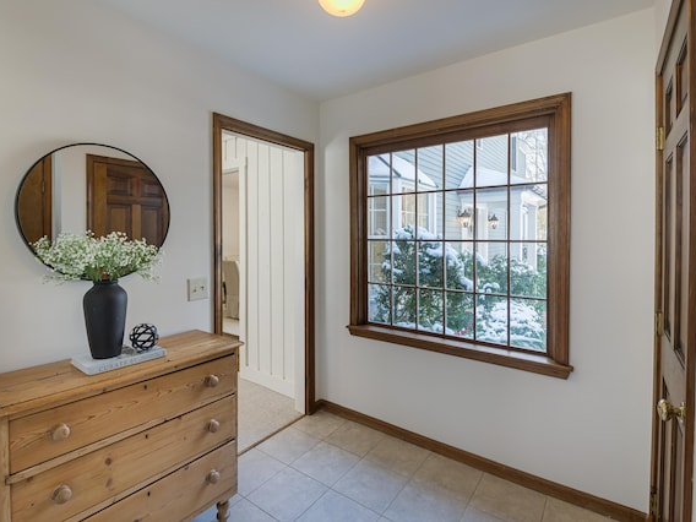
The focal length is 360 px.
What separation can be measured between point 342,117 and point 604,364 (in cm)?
233

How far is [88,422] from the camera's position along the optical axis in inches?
50.9

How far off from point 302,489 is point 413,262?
157cm

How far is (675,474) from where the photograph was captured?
1205 mm

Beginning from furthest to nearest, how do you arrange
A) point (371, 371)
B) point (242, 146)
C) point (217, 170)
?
point (242, 146) > point (371, 371) > point (217, 170)

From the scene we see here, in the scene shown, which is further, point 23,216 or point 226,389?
point 226,389

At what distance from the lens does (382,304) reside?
2709 mm

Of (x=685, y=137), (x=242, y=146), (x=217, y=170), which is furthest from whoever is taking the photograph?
(x=242, y=146)

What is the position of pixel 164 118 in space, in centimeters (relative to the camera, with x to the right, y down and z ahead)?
(-98, -77, 191)

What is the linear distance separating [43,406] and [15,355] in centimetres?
43

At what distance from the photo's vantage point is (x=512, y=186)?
6.99 ft

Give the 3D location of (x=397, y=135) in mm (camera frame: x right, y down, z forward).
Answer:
(345, -873, 2469)

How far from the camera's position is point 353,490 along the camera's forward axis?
2018mm

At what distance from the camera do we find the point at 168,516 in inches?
60.4

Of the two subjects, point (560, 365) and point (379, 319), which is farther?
point (379, 319)

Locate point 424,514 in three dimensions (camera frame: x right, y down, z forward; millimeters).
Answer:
(399, 1316, 1849)

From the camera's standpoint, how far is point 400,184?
102 inches

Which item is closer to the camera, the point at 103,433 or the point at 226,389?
the point at 103,433

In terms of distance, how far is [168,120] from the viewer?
1921 mm

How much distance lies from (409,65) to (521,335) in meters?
1.81

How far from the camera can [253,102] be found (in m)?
2.37

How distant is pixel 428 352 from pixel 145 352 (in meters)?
1.67

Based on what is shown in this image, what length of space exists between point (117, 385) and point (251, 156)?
8.15 ft
